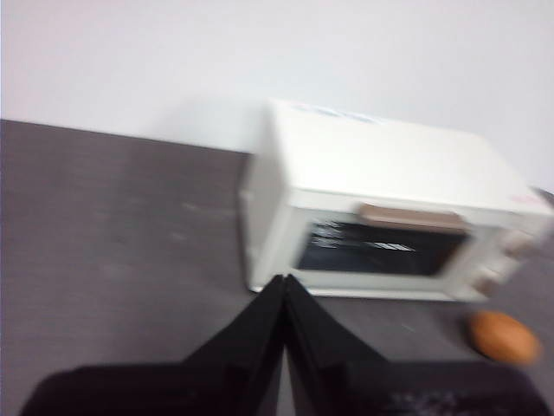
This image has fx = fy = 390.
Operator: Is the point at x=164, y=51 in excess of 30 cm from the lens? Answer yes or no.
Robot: yes
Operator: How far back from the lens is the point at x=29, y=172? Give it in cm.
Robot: Close to 59.5 cm.
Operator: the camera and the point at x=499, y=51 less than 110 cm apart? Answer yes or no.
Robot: yes
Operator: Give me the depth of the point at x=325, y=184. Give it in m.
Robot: It's 0.406 m away.
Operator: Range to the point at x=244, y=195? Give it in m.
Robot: It's about 0.606 m away.
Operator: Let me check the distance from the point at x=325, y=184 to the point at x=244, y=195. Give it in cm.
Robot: Roughly 22.6 cm in a straight line.
